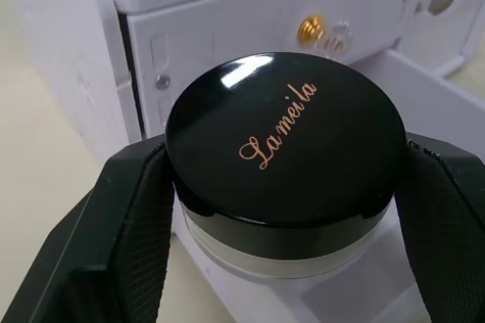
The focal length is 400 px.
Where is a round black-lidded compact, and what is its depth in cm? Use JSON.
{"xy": [286, 142], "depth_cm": 8.1}
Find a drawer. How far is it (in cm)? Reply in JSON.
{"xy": [179, 42], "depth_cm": 13.2}
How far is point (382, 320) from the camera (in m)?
0.112
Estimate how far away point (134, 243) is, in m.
0.063
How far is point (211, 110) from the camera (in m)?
0.088
